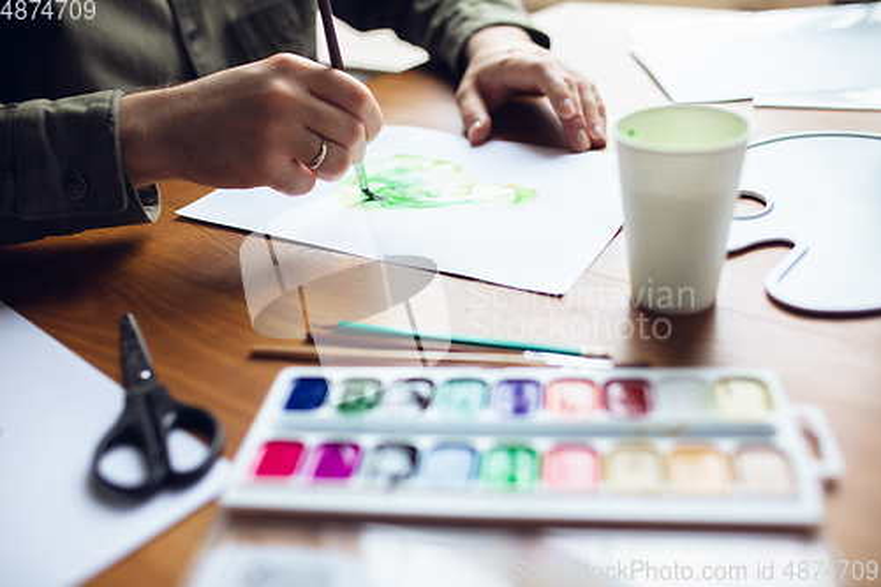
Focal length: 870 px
What's the overall length of the plastic cup? Answer in inches. Leave out the unit.
3.5
What's the overall length of the watercolor paint palette? Answer in inches. Leave out the unit.
8.9
distance the scissors at [152, 423] and the watercolor paint palette at [538, 446]
Answer in inches. Leave out the unit.
6.2
